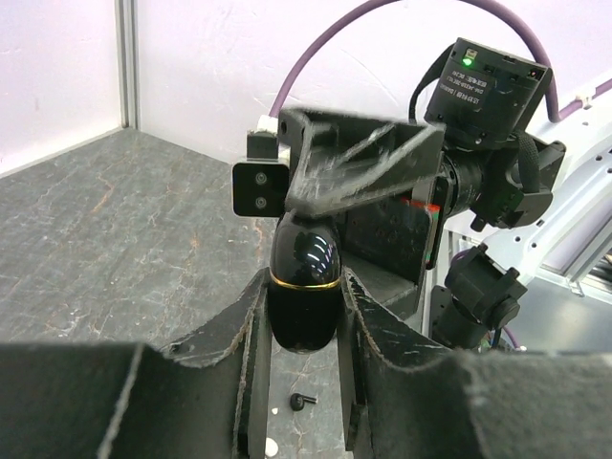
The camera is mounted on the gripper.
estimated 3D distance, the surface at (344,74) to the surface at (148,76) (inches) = 17.1
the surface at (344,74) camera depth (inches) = 27.2
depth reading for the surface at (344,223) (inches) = 8.3
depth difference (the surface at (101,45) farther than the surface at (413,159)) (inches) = 22.9
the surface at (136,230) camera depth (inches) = 22.6
